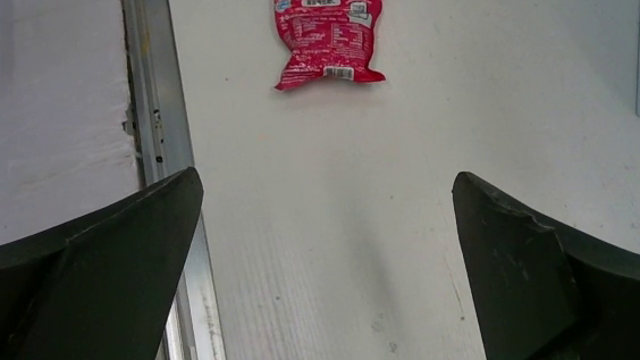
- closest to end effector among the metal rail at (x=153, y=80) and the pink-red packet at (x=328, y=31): The pink-red packet.
